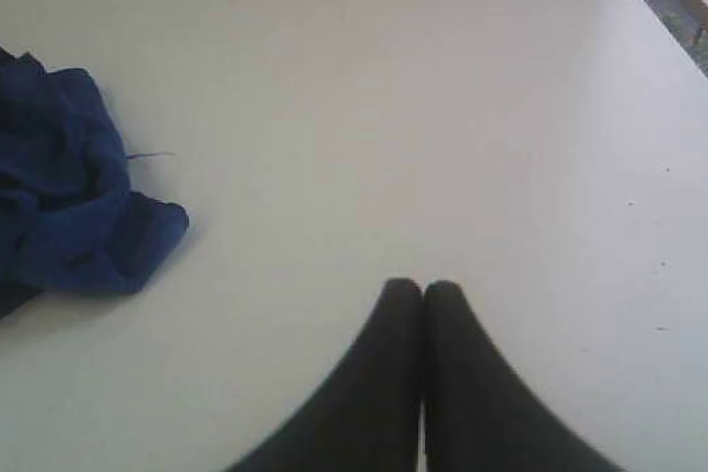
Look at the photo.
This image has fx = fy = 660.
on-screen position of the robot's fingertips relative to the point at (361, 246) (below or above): below
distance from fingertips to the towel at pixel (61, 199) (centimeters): 31.4
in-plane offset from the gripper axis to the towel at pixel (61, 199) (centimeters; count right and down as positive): (-19.4, 7.8)
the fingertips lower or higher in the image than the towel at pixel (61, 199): lower
